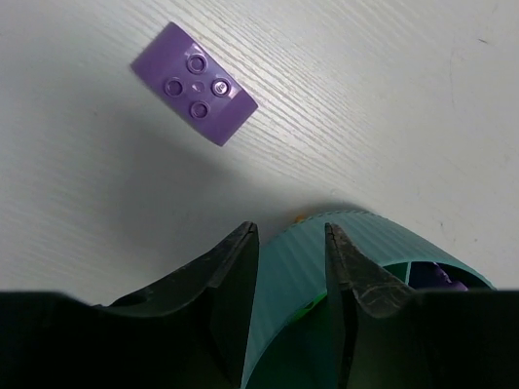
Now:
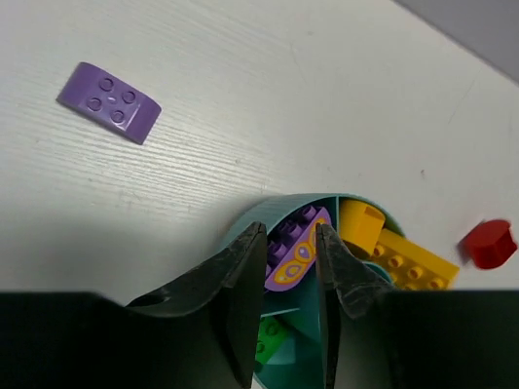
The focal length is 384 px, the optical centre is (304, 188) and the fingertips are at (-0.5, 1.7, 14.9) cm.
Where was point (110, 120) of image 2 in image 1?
[189, 112]
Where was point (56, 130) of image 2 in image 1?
[122, 106]
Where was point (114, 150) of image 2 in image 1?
[186, 147]
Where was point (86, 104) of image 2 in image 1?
[164, 85]
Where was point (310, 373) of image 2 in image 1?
out of view
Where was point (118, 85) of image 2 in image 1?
[210, 68]
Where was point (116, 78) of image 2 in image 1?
[210, 57]
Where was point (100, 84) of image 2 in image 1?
[188, 63]
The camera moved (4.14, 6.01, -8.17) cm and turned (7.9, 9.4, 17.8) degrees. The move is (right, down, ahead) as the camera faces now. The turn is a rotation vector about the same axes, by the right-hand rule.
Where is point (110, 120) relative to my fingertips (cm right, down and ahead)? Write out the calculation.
Match in image 1: (189, 112)
Lens distortion: small
Corrected for the turn = (189, 112) rotated by (-7.9, -9.4, -17.8) degrees = (108, 213)
Parallax in y = 213 - 120 = 93 px
Pixels from centre = 213 - 188 = 25 px
Depth = (focal length * move down - pixels from centre * move ahead) / parallax = (384 * 6.01 - 25 * (-8.17)) / 93 = (2307.84 - (-204.25)) / 93 = 2512.09 / 93 = 27.0 cm
Right of the camera: about -13.8 cm
Down from the camera: about -4.9 cm
Offset = (right, down, depth) - fingertips = (-13.8, -4.9, 27.0) - (-0.5, 1.7, 14.9) = (-13.3, -6.6, 12.1) cm
If I closed now, would that point be between the fingertips? no
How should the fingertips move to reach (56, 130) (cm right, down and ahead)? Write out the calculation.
Match in image 1: (122, 106)
Lens distortion: small
Corrected for the turn = (122, 106) rotated by (-7.9, -9.4, -17.8) degrees = (31, 229)
Parallax in y = 229 - 130 = 99 px
Pixels from centre = 229 - 188 = 41 px
Depth = (focal length * move down - pixels from centre * move ahead) / parallax = (384 * 6.01 - 41 * (-8.17)) / 99 = (2307.84 - (-334.97)) / 99 = 2642.81 / 99 = 26.7 cm
Right of the camera: about -17.5 cm
Down from the camera: about -4.1 cm
Offset = (right, down, depth) - fingertips = (-17.5, -4.1, 26.7) - (-0.5, 1.7, 14.9) = (-17.0, -5.8, 11.8) cm
If I closed now, would that point be between the fingertips? no
